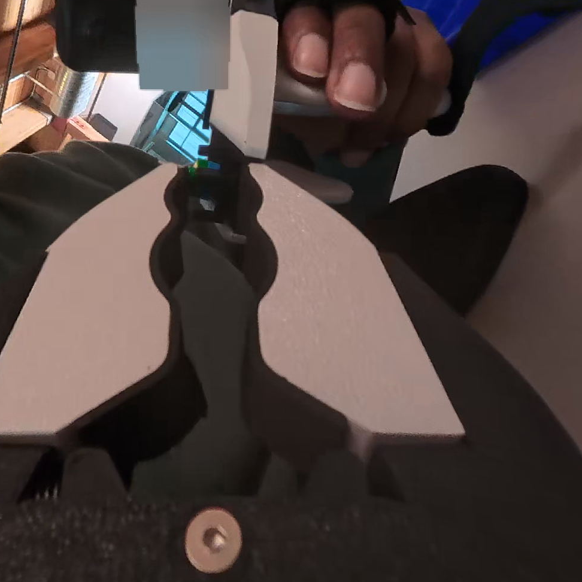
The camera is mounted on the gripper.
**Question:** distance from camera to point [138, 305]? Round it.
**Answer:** approximately 0.08 meters

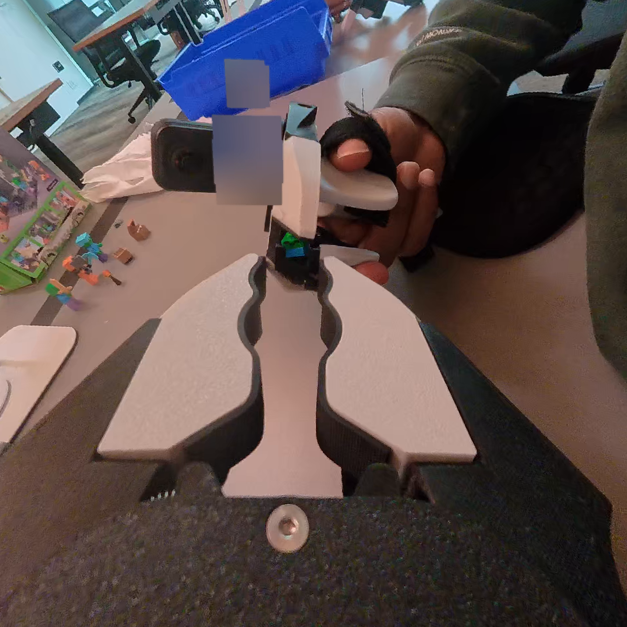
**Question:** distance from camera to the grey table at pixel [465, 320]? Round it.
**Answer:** approximately 0.24 meters

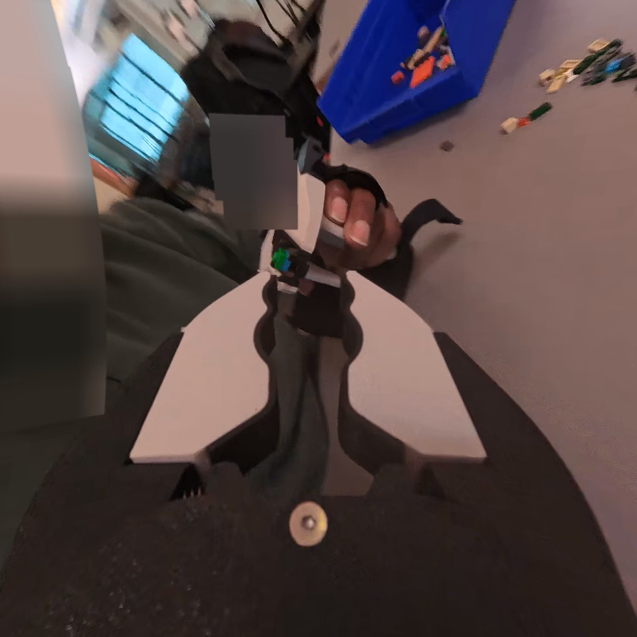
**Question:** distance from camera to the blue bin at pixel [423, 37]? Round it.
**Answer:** approximately 0.51 meters

